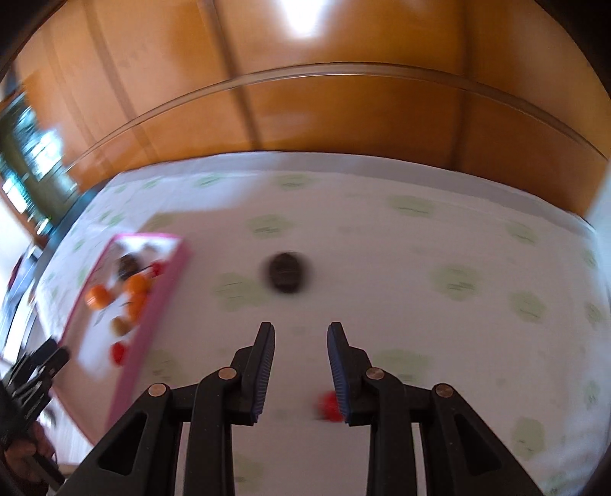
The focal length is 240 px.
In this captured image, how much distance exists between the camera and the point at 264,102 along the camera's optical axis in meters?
0.347

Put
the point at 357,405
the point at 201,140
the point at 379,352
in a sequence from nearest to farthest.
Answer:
the point at 357,405 → the point at 379,352 → the point at 201,140

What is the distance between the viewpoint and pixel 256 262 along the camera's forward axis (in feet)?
0.879

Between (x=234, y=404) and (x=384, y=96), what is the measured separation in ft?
1.313

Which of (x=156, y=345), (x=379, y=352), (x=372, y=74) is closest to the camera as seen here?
(x=379, y=352)

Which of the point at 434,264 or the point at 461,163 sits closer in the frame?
the point at 434,264

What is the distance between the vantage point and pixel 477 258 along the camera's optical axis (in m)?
0.216

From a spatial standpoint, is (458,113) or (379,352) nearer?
(379,352)

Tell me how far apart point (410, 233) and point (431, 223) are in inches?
1.43

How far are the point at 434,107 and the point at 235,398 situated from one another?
1.344 ft

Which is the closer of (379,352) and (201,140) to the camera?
(379,352)

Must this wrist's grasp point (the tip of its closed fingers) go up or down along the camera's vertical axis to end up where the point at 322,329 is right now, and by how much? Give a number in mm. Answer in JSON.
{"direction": "down", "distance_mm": 21}

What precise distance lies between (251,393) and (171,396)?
0.030 meters

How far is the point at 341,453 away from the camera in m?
0.142

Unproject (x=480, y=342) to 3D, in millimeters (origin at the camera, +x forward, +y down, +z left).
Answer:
(168, 73, -172)

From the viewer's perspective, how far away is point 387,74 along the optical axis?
0.242 m

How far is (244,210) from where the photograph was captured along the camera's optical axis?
0.323 meters

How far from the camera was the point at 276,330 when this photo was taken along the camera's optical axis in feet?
0.711

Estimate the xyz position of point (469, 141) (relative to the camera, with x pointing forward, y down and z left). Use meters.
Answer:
(0.267, -0.203, -0.275)

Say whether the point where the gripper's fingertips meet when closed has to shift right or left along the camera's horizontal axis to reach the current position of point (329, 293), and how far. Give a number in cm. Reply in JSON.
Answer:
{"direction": "right", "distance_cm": 2.8}

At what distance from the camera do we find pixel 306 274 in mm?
247

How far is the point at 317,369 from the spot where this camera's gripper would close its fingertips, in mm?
81

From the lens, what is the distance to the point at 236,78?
316 mm

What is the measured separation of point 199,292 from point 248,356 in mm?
191

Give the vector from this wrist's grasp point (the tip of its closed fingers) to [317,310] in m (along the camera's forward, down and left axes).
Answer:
(0.093, 0.005, -0.015)

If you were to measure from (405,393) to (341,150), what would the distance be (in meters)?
0.413

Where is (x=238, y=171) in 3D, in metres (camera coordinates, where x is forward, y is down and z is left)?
(0.390, -0.172, 0.113)
